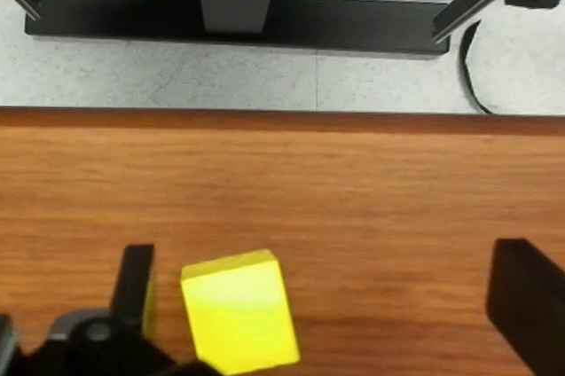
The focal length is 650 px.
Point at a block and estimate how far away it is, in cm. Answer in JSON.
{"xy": [241, 319], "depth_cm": 20.6}
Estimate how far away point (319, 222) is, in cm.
22.3
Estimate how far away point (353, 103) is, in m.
0.964
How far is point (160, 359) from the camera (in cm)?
10.6
